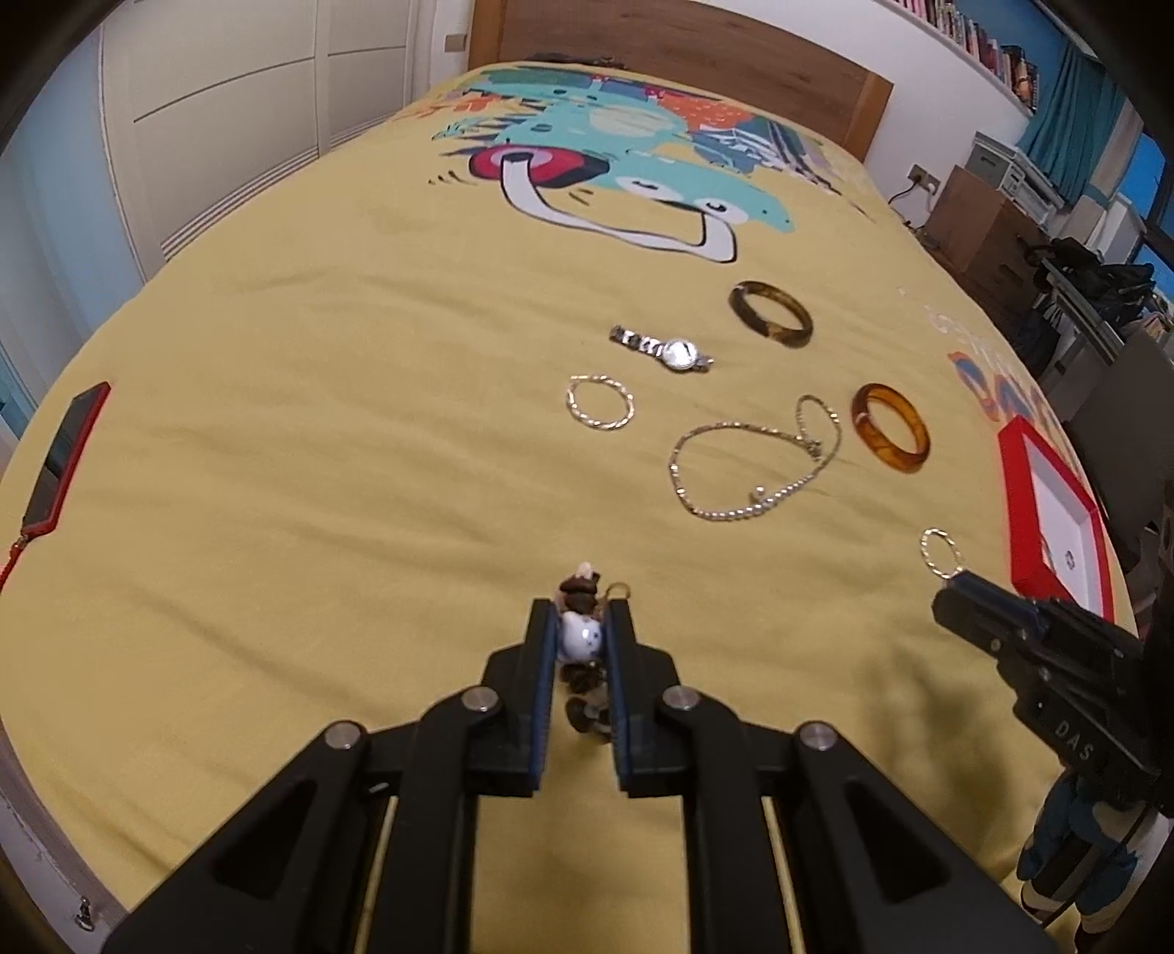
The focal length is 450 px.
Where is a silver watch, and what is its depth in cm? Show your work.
Pixel: (679, 356)
Edge pixels: (626, 328), (707, 369)
Size in pixels = √((707 − 626)² + (369 − 328)²) = 91 px
Real size ≈ 6.1 cm
Distance = focal length × real size / size in pixels = 450 × 6.1 / 91 = 30.2 cm
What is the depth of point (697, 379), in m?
0.277
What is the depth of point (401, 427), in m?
0.229
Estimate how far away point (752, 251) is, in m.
0.394
